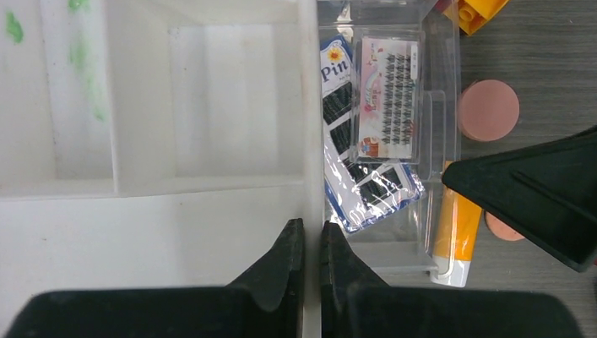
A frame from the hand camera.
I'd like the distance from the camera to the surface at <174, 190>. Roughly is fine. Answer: 198 mm
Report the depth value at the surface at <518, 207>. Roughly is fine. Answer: 182 mm
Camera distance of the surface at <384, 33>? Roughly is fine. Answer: 334 mm
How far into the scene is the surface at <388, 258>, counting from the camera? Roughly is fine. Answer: 352 mm
